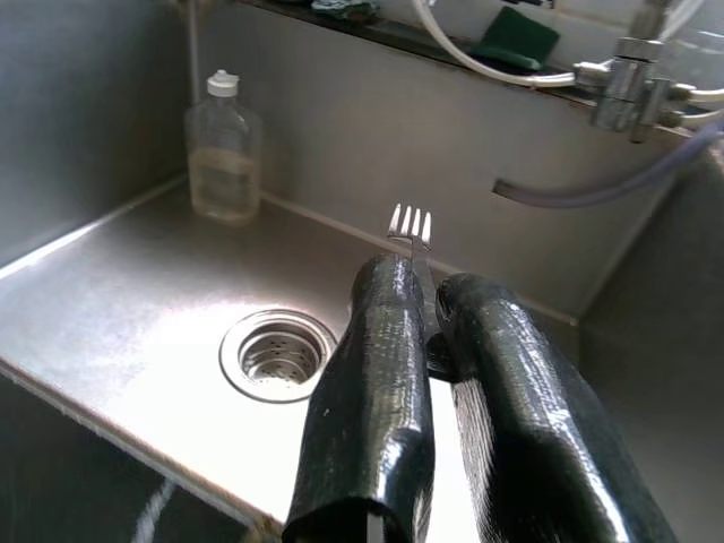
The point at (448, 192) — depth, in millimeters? Somewhere near 486 mm.
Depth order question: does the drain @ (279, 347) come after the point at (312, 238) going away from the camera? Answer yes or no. No.
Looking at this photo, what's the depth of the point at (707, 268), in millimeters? The depth is 283 mm.
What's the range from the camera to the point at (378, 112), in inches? That's 18.6 in.
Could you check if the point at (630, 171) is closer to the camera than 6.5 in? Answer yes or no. No.
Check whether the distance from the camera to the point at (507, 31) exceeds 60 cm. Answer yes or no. No.
